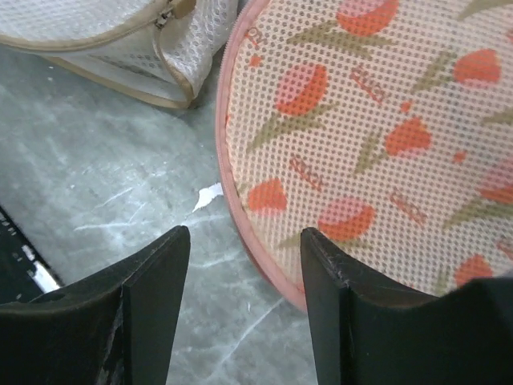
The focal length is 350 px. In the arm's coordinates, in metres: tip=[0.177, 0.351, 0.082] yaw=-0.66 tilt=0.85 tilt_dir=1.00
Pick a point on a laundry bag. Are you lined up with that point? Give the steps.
Laundry bag: at (403, 116)
Where the gripper would land if it went straight down: (249, 229)
Gap right in the image ~ 0.075 m
Gap up in the image ~ 0.055 m
Image right, in the arm's axes = (cos(yaw), sin(yaw)) = (cos(-0.66), sin(-0.66)) = (0.790, -0.613)
Image up, in the arm's axes = (-sin(yaw), cos(yaw)) = (0.613, 0.790)
Move = gap right * image right + gap up * image up = 0.075 * (0.790, -0.613) + 0.055 * (0.613, 0.790) = (0.093, -0.003) m
Goal = tip + move = (0.177, 0.351) + (0.093, -0.003) = (0.270, 0.348) m
Distance to move = sqrt(0.093**2 + (-0.003)**2) = 0.093 m
Lined up (within 0.02 m)? 0.093 >= 0.02, so no
